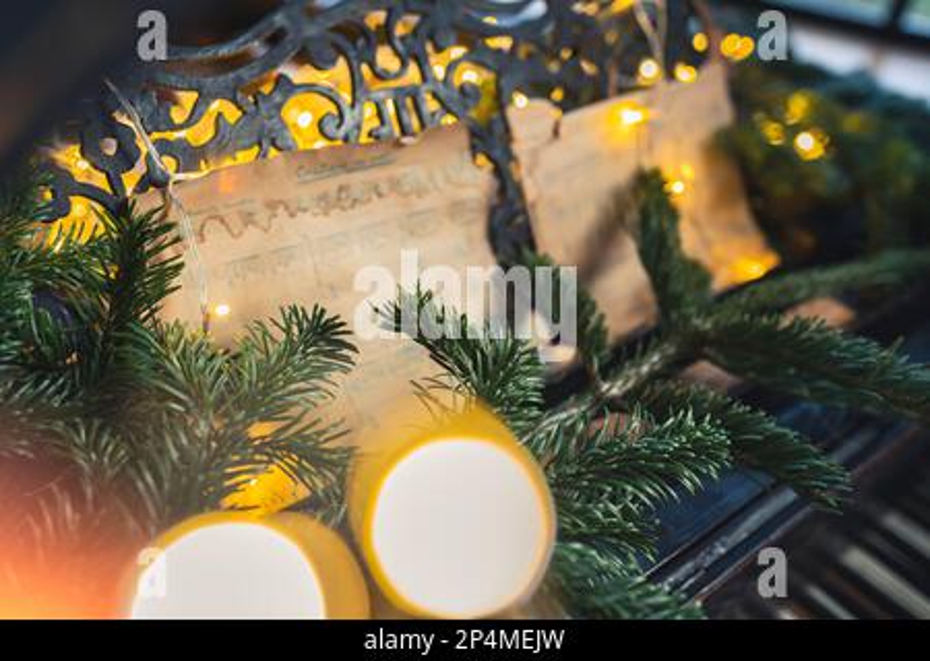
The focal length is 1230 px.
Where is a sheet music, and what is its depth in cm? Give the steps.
Position in the image: (333, 242)
Opposite edges: (168, 304), (490, 201)
Size in pixels = sqrt((490 - 168)^2 + (304 - 201)^2) = 338 px
Actual size: about 18.3 cm
Distance from the camera = focal length * actual size / size in pixels = 1230 * 18.3 / 338 = 66.6 cm
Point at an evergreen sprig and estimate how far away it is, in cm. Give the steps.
Position in the image: (755, 441)
Opposite edges: (652, 385), (846, 490)
Size in pixels = sqrt((846 - 652)^2 + (490 - 385)^2) = 221 px
Actual size: about 10.6 cm
Distance from the camera = focal length * actual size / size in pixels = 1230 * 10.6 / 221 = 59.0 cm
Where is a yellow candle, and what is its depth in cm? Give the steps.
Position in the image: (249, 571)
Opposite edges: (135, 575), (360, 571)
Size in pixels = sqrt((360 - 135)^2 + (575 - 571)^2) = 225 px
Actual size: about 8.6 cm
Distance from the camera = focal length * actual size / size in pixels = 1230 * 8.6 / 225 = 47.0 cm
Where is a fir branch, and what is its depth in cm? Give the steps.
Position in the image: (230, 410)
Opposite edges: (131, 447), (350, 362)
Size in pixels = sqrt((350 - 131)^2 + (447 - 362)^2) = 235 px
Actual size: about 10.3 cm
Distance from the camera = focal length * actual size / size in pixels = 1230 * 10.3 / 235 = 53.9 cm
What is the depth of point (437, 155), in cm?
70.6
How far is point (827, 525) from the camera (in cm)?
67.3
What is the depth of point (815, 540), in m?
0.674
